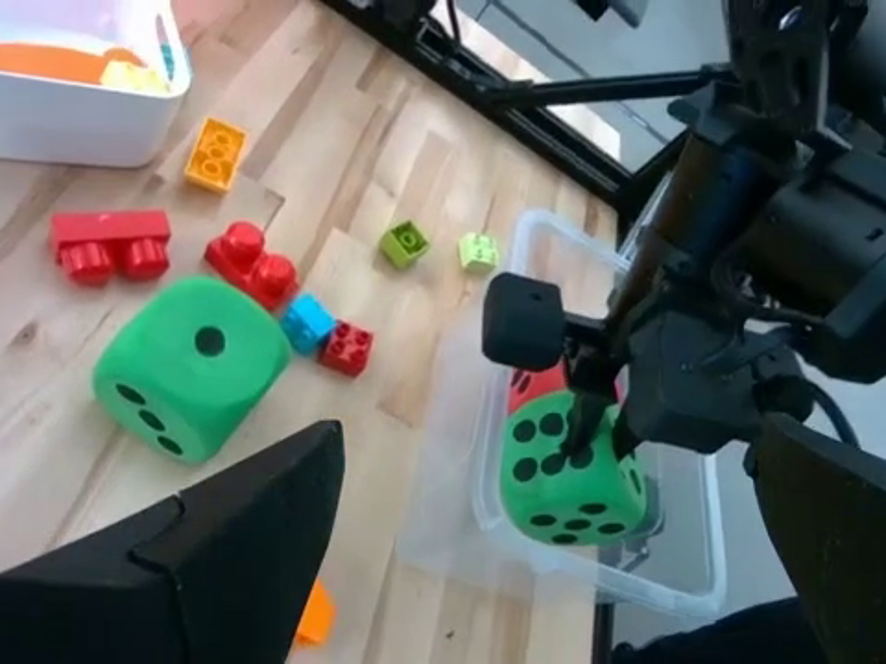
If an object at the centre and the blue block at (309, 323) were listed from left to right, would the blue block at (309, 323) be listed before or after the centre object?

before

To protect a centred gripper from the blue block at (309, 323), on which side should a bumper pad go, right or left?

left

